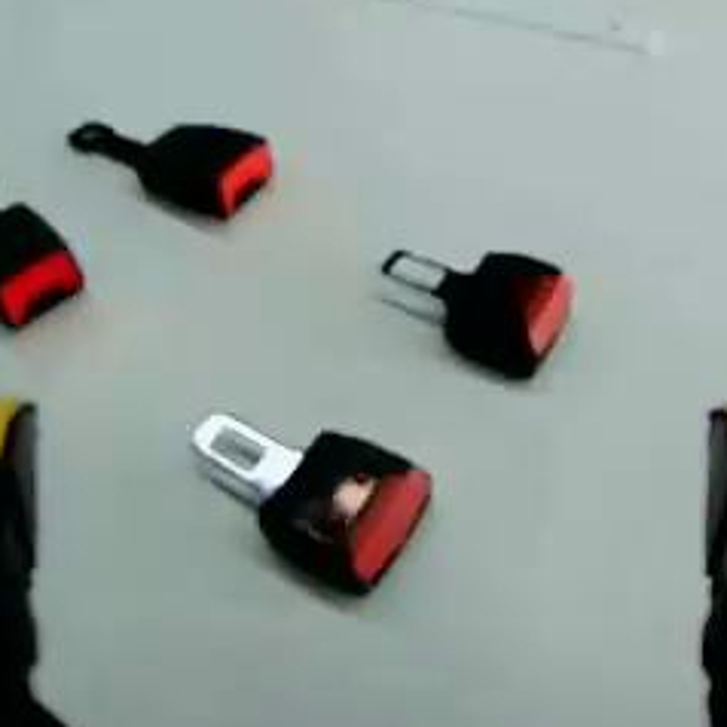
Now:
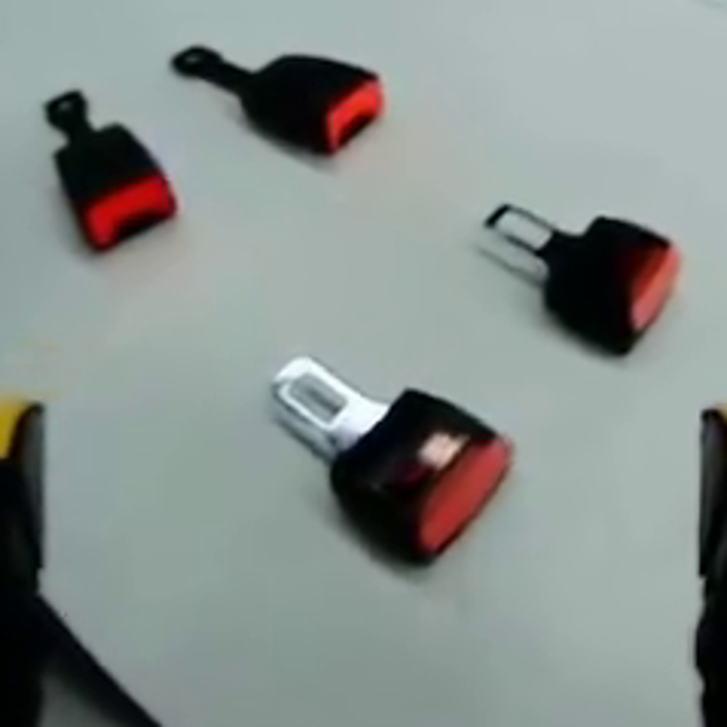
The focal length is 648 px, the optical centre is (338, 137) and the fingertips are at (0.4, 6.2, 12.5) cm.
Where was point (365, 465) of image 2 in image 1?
[290, 508]
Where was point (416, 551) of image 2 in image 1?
[351, 583]
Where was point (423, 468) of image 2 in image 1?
[345, 505]
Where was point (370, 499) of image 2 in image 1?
[300, 538]
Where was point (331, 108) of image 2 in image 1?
[224, 174]
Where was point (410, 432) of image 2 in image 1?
[330, 472]
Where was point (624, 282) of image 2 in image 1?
[520, 312]
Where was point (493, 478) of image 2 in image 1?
[415, 508]
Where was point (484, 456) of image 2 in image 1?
[403, 488]
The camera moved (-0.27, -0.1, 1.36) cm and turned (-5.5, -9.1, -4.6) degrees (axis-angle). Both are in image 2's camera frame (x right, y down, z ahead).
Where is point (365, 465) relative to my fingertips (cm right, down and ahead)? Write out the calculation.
Match in image 1: (290, 508)
Lens distortion: too large to triangulate
Depth ≈ 18.7 cm
Right of the camera ≈ 0.8 cm
Down from the camera ≈ 10.4 cm
Offset = (right, down, depth) - fingertips = (0.8, 10.4, 18.7) - (0.4, 6.2, 12.5) = (0.4, 4.2, 6.2) cm
Would the fingertips close on that exact spot? no
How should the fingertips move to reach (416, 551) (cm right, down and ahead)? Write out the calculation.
Match in image 1: (351, 583)
Lens distortion: too large to triangulate
Depth ≈ 17.4 cm
Right of the camera ≈ 2.5 cm
Down from the camera ≈ 13.1 cm
Offset = (right, down, depth) - fingertips = (2.5, 13.1, 17.4) - (0.4, 6.2, 12.5) = (2.1, 6.9, 4.9) cm
Would the fingertips close on that exact spot? no
